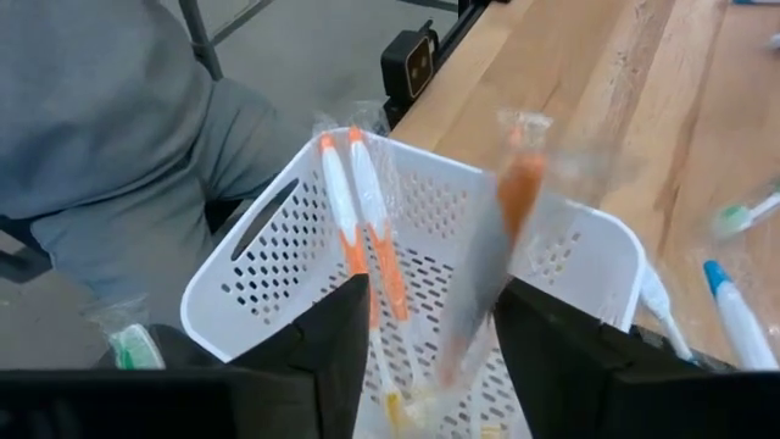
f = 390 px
To reach the white perforated plastic basket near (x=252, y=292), the hand has to go left.
In the gripper's frame, the white perforated plastic basket sits relative to its pointing line, up or down, at 2.7 inches down.
To be level with the white perforated plastic basket, the gripper must still advance 4.5 inches.
Compared with the fingertips, the toothbrush near (x=339, y=195) sits off to the side by 1.6 inches left.
